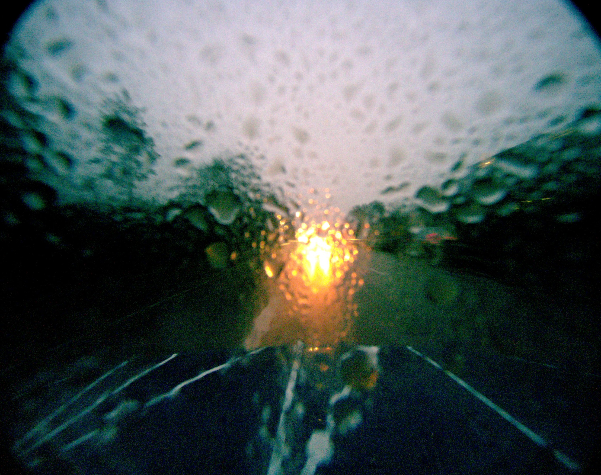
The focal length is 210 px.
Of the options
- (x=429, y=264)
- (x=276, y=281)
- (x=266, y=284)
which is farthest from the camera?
(x=429, y=264)

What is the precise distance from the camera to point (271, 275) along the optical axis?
31.1ft

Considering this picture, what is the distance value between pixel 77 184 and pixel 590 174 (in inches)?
1757

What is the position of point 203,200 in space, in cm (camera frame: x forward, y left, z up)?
(3572, 1667, 673)

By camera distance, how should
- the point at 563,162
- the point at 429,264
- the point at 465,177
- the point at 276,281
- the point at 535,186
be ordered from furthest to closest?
the point at 465,177 > the point at 535,186 > the point at 563,162 > the point at 429,264 > the point at 276,281

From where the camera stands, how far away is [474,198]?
34.7 meters

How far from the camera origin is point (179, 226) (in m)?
18.6

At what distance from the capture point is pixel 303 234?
3841 mm

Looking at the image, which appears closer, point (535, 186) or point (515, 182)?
point (515, 182)

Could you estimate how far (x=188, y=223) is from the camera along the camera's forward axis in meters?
21.0

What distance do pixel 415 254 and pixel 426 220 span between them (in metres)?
34.6

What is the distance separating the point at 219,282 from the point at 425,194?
1873 inches

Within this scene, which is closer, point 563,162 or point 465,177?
point 563,162

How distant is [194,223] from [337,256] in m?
13.9

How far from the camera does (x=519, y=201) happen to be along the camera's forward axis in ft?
83.6

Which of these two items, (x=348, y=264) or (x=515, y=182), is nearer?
(x=348, y=264)

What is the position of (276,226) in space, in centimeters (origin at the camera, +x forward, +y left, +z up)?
(7674, 922, 483)

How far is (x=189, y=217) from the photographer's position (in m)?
18.1

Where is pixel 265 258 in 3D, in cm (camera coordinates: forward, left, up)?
(1914, 329, -166)

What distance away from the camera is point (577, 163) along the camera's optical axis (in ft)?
74.9

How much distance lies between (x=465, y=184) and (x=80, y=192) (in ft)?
256

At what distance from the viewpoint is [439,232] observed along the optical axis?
23.2 meters

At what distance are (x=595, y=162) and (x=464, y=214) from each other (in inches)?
592
